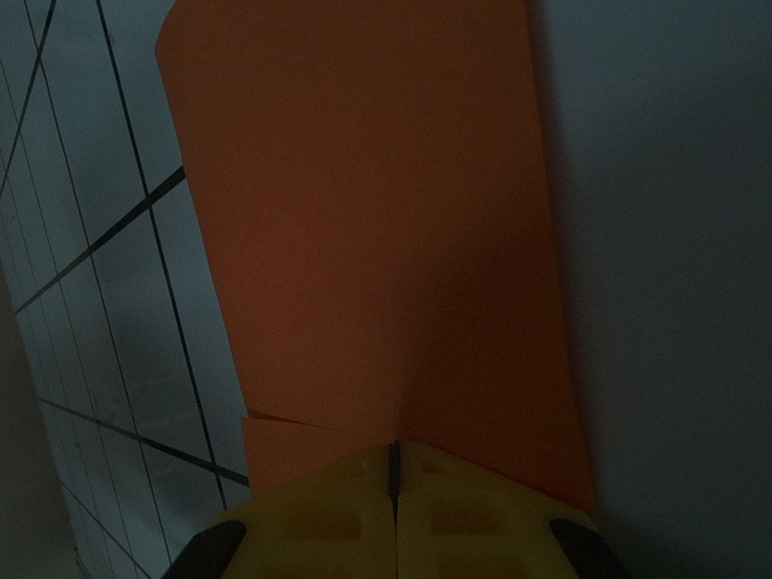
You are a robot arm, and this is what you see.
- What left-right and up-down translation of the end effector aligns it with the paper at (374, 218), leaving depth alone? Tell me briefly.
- 0.004 meters left and 0.046 meters up.
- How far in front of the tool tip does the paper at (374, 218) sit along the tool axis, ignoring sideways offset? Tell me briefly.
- 0.015 meters.
